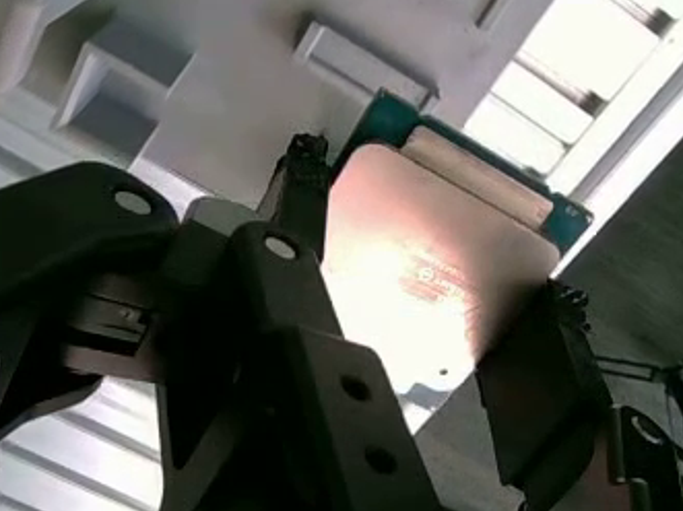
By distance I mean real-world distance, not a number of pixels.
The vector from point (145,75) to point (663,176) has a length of 43.7in.
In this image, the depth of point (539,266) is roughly 5.6in.
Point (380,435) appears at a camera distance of 3.2in.
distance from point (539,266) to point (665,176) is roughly 47.5in
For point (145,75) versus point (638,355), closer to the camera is point (145,75).
